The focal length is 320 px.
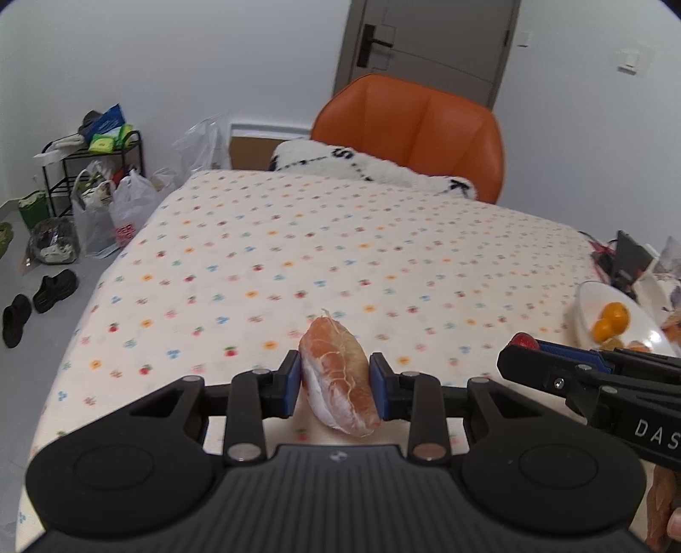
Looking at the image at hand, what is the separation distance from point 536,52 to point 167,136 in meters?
1.956

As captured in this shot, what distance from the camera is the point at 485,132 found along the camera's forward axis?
0.631 m

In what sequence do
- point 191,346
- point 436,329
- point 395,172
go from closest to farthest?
1. point 191,346
2. point 436,329
3. point 395,172

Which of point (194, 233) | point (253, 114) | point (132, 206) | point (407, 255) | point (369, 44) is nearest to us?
point (194, 233)

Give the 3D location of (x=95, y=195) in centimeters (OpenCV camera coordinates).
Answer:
(-108.8, -40.0, 107.0)

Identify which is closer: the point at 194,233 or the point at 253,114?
the point at 194,233

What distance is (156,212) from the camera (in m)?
0.293

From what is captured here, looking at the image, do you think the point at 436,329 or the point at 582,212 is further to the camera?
the point at 582,212

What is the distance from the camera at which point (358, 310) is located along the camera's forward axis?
0.237 meters

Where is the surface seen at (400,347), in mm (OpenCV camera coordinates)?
(44, 44, 215)

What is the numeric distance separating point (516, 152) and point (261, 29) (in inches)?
54.19

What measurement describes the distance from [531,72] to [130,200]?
1954 millimetres

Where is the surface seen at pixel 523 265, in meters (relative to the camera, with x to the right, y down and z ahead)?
(0.229, -0.023, 0.343)

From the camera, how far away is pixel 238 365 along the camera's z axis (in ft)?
0.594

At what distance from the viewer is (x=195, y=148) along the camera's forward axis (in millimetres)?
1241

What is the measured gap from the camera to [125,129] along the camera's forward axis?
120.6cm

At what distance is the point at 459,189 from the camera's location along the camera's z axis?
64.3cm

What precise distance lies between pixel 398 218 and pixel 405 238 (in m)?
0.047

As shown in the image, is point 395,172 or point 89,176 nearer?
point 395,172

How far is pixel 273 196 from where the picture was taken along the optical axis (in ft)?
1.175

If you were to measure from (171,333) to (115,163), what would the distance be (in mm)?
1604

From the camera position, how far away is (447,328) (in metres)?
0.238

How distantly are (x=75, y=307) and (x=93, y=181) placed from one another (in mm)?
628
